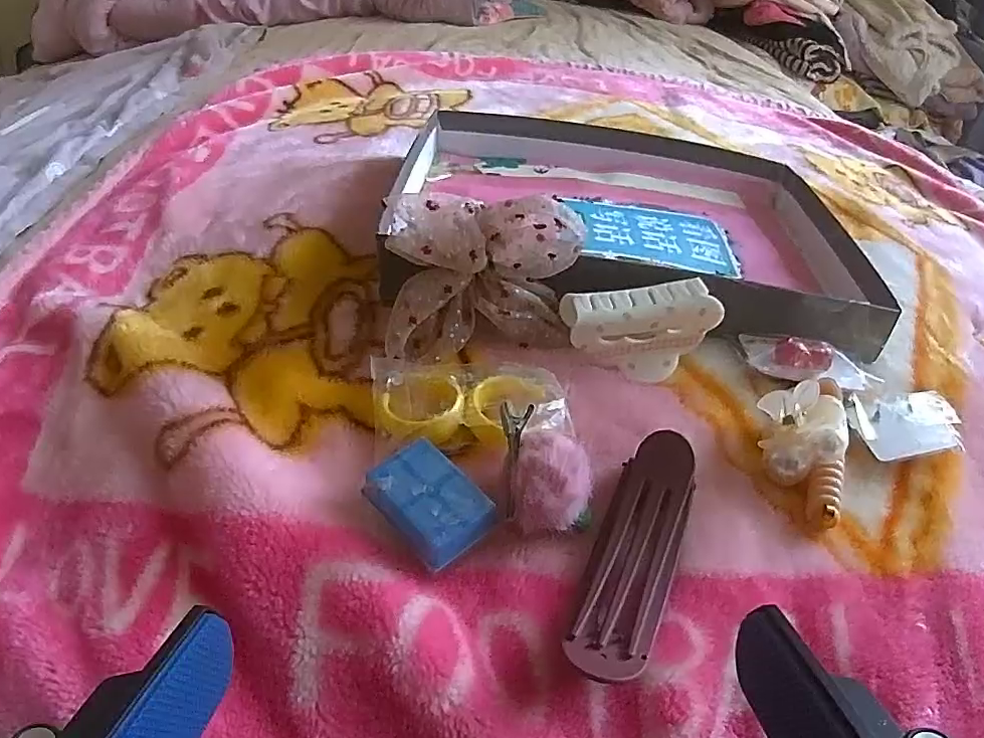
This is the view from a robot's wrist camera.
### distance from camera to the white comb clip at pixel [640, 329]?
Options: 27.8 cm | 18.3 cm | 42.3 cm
27.8 cm

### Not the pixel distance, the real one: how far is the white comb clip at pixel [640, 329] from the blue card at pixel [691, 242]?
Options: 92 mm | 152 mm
152 mm

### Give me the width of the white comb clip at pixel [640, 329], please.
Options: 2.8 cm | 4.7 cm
4.7 cm

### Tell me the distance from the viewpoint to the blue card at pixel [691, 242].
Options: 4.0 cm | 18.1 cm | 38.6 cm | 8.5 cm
38.6 cm

